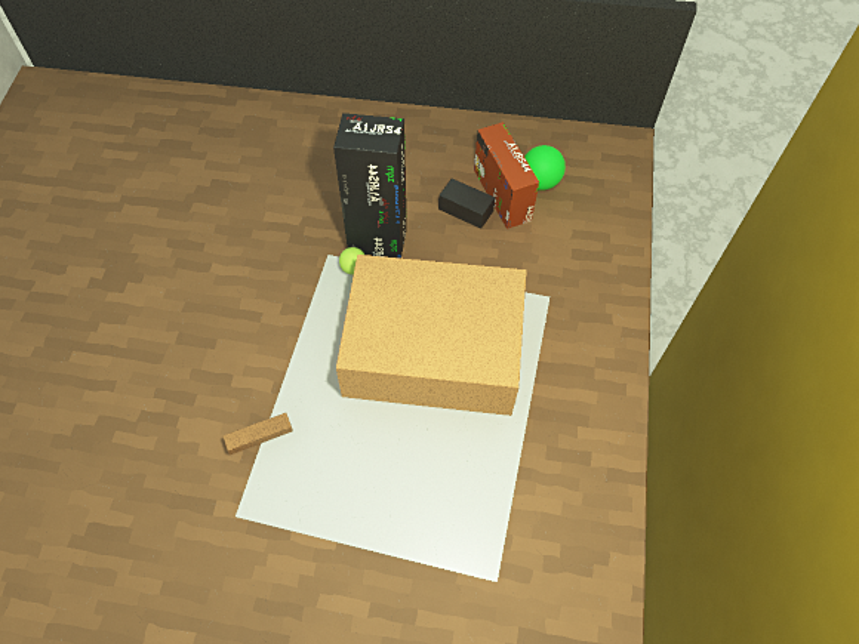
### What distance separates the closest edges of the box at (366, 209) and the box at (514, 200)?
Around 5.5 inches

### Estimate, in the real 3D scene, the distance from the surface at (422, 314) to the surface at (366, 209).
Around 6.8 inches

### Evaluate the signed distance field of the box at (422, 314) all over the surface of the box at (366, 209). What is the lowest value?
Around 2.2 inches

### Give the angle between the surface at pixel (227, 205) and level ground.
Around 0°

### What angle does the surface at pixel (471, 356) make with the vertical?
Around 90°

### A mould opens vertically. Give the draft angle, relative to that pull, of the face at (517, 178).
Around 89°

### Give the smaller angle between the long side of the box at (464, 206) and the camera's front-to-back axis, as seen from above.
Around 61°

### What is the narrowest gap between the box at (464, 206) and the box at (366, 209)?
Around 2.4 inches

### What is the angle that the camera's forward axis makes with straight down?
Around 31°

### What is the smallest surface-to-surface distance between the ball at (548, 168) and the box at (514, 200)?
Around 0.5 inches

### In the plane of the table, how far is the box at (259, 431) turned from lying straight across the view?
Around 23°

